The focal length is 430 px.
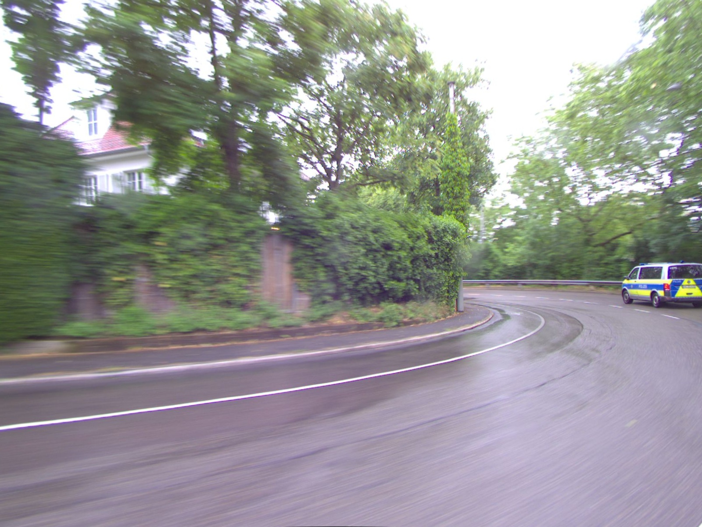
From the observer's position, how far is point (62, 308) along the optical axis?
8.49m

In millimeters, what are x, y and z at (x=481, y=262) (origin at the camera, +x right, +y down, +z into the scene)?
(14200, -62, 47613)

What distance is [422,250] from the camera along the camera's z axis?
1600 cm

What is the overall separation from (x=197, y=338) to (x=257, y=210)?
3793 millimetres

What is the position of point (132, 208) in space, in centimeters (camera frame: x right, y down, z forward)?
(-437, -105, 852)

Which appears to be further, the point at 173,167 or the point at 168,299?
the point at 173,167

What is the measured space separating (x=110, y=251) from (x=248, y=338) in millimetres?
3198

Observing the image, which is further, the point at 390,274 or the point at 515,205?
the point at 515,205

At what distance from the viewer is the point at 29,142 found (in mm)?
6724

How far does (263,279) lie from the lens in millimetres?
10450

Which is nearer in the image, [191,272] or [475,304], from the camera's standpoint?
[191,272]

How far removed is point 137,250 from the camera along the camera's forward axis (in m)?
8.61

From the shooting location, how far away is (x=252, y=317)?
9395mm

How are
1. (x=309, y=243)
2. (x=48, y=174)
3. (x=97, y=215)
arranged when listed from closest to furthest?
(x=48, y=174)
(x=97, y=215)
(x=309, y=243)

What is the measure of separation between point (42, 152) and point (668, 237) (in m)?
30.8

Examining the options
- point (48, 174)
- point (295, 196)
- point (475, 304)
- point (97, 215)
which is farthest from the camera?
point (475, 304)

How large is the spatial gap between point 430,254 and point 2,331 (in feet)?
42.2

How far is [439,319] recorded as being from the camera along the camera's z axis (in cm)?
1452

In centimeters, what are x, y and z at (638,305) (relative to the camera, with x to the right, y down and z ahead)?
(1304, 182, 1997)

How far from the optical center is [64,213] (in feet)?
23.5

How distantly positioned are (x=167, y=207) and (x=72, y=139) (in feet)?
6.69

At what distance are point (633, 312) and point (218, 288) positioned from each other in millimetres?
15780

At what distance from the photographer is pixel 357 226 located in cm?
1197
